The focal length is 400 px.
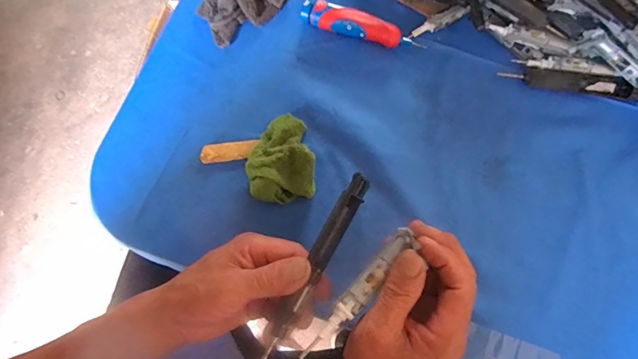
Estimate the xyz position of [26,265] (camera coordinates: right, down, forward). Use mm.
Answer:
(-798, 237, 1134)

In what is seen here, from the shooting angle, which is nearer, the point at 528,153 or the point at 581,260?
the point at 581,260

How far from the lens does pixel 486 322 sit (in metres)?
0.399

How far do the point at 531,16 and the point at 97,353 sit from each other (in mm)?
546

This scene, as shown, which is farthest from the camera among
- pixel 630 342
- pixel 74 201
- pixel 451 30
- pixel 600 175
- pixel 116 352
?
pixel 74 201

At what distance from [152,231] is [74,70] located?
1135 millimetres

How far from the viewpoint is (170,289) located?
0.315 meters

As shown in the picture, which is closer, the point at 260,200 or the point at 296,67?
the point at 260,200

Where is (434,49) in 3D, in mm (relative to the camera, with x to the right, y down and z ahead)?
(148, -164, 499)

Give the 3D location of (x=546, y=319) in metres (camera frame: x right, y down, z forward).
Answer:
(0.236, 0.145, 0.391)

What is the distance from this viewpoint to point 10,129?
126.9 centimetres

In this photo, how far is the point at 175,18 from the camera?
553 mm

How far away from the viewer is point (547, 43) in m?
0.463

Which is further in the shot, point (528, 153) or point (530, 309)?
point (528, 153)

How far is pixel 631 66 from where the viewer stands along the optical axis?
43.5cm

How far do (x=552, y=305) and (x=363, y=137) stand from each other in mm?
275

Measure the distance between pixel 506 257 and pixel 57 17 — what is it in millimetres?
1563

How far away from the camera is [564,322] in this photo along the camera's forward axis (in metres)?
0.387

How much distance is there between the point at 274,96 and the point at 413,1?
0.221 m

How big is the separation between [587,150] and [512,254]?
154mm

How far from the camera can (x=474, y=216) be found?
1.429ft

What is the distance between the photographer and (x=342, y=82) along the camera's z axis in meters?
0.500

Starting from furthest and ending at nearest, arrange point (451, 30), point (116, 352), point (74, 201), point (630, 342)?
1. point (74, 201)
2. point (451, 30)
3. point (630, 342)
4. point (116, 352)
